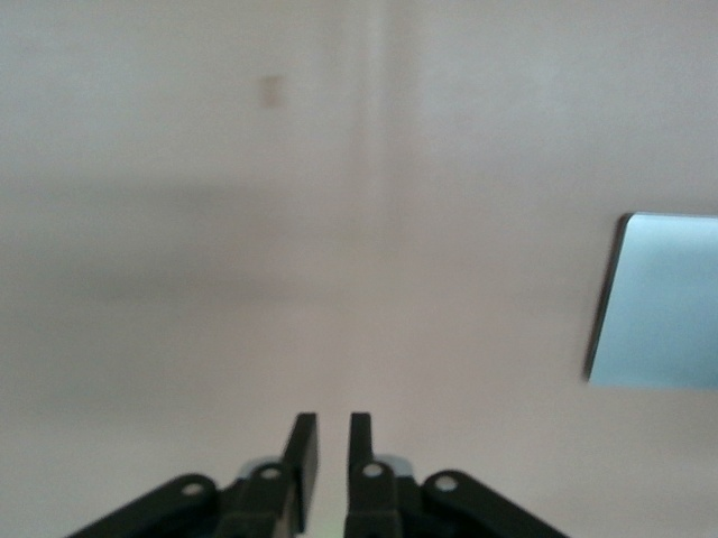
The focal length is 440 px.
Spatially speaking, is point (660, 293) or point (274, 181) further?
point (660, 293)

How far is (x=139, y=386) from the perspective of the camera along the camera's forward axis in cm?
51.8

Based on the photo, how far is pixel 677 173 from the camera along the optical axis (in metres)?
0.457

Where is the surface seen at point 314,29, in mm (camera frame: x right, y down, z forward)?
(-45, -230, 406)

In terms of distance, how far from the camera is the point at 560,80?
425 mm

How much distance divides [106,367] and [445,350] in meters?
0.402

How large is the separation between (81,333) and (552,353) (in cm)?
55.3

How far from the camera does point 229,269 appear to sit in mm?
477

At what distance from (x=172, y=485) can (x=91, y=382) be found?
495 millimetres

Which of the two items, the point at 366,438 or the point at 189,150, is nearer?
the point at 366,438

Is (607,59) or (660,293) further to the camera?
(660,293)

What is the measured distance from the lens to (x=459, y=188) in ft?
1.496

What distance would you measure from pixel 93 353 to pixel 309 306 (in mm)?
260

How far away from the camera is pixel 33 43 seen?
40.4 centimetres

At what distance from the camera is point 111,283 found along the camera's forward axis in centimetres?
47.8

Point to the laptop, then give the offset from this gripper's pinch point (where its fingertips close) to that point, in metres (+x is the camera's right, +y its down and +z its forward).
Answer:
[661,303], offset (0.356, -0.028, 0.335)

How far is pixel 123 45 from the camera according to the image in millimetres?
406

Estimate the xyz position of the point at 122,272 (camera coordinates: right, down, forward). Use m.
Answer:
(-0.263, -0.001, 0.475)
